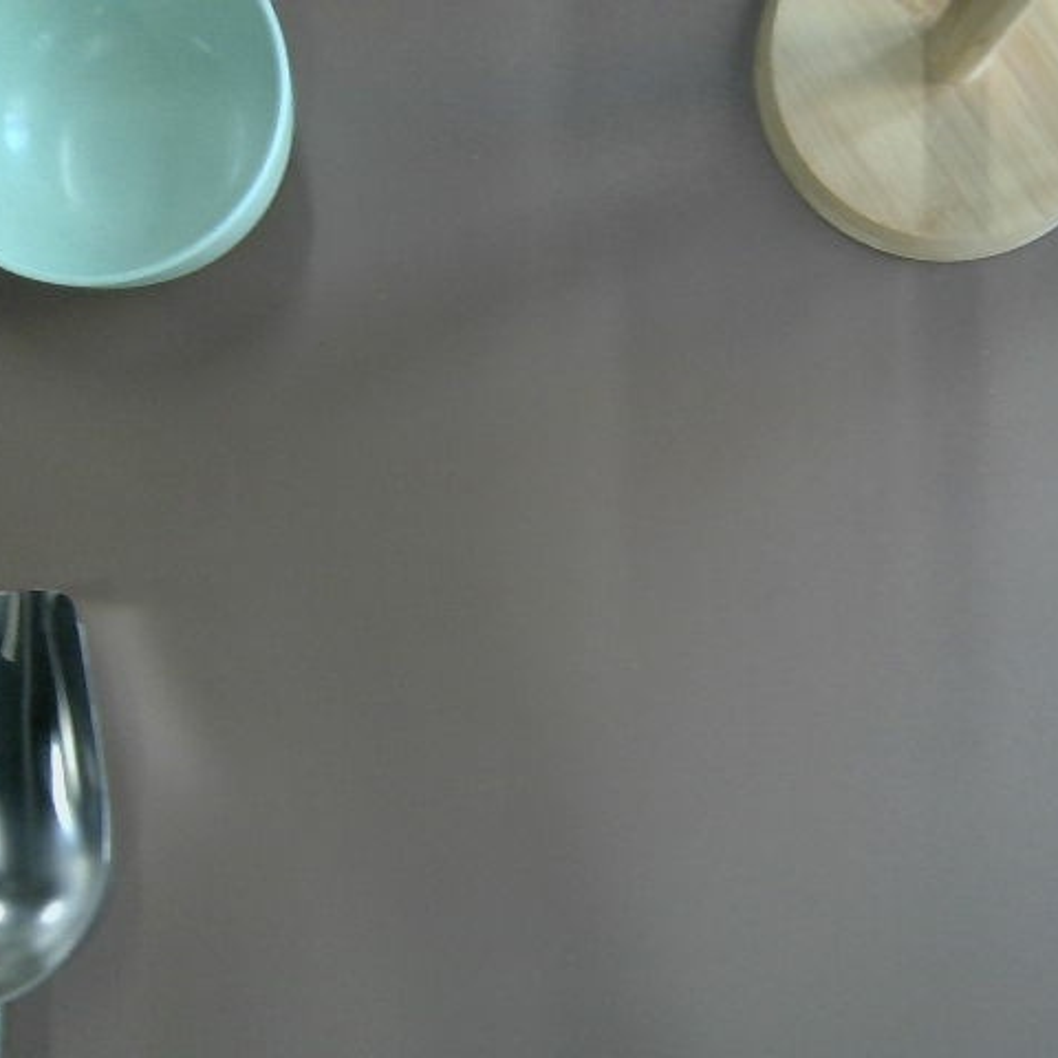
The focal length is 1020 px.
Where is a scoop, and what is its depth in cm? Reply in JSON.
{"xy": [9, 765], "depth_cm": 37.5}
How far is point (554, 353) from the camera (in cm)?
40.1
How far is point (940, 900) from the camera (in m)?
0.400
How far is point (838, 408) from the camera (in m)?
0.401
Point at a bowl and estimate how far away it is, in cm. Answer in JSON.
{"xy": [102, 142], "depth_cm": 39.6}
